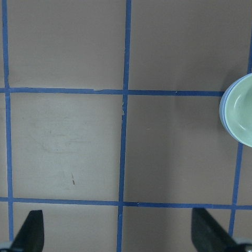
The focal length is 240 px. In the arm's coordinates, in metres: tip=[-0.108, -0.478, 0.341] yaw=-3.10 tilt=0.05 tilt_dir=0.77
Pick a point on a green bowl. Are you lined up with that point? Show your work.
Green bowl: pixel (247, 110)
Where the gripper would land: (109, 130)
Gap right in the image ≈ 0.273 m
Gap up in the image ≈ 0.041 m
Image right, in the arm's axes = (cos(yaw), sin(yaw)) = (cos(-3.10), sin(-3.10)) = (-0.999, -0.042)
Image up, in the arm's axes = (-sin(yaw), cos(yaw)) = (0.042, -0.999)
Move = gap right * image right + gap up * image up = 0.273 * (-0.999, -0.042) + 0.041 * (0.042, -0.999) = (-0.271, -0.052) m
Target = tip + move = (-0.108, -0.478) + (-0.271, -0.052) = (-0.379, -0.530) m
Distance to move = sqrt((-0.271)^2 + (-0.052)^2) = 0.276 m
Lined up (within 0.02 m)? 0.276 >= 0.02, so no
